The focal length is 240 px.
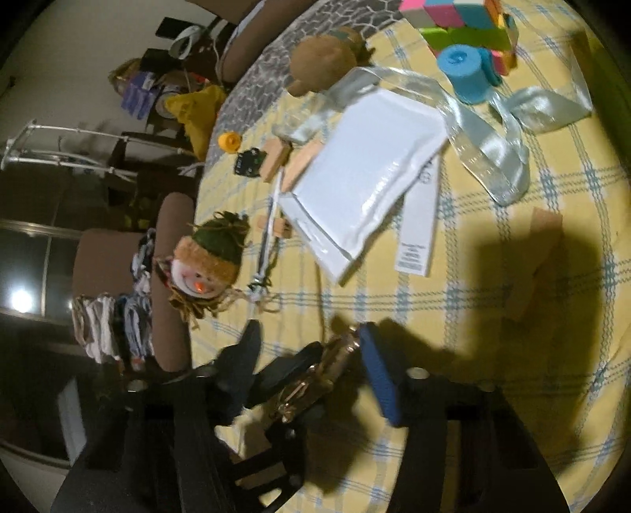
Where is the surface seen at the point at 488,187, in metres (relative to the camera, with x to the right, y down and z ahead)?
(0.085, -0.036, 0.089)

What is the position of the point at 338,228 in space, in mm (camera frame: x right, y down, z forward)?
(18, -21, 151)

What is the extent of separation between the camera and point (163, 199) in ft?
2.860

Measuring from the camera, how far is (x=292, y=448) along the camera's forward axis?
4.06 inches

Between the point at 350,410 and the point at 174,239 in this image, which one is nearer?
the point at 350,410

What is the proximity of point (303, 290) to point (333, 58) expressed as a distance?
6.81 inches

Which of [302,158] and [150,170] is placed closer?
[302,158]

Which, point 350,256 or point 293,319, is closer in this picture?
point 350,256

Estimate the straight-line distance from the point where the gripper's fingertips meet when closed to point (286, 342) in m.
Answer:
0.071

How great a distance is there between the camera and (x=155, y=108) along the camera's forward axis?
3.805 ft

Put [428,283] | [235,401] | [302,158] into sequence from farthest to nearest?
[302,158] → [428,283] → [235,401]

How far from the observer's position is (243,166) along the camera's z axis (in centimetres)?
26.6

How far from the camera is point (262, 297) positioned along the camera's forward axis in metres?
0.219

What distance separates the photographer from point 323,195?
16.1 cm

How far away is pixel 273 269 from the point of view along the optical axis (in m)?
0.217

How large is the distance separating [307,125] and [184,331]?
82.0 centimetres

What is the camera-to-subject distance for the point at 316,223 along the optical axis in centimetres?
16.3

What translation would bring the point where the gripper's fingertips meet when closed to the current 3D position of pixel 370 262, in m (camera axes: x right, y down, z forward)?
(0.036, -0.036, 0.014)

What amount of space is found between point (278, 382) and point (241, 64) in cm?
111.9

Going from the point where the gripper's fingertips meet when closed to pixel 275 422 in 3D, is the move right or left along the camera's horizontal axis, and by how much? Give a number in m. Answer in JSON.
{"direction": "left", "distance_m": 0.020}

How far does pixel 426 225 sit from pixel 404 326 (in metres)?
0.055

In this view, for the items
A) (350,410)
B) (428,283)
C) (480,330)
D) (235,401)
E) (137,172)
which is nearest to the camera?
(235,401)

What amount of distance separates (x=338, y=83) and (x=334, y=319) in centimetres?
16.1

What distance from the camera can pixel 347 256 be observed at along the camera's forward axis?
143mm

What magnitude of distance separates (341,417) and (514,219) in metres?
0.156

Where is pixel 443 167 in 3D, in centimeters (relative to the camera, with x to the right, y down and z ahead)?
(7.2, -5.1, 11.0)

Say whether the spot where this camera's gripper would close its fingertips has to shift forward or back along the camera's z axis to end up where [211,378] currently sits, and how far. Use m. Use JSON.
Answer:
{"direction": "back", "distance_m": 0.057}
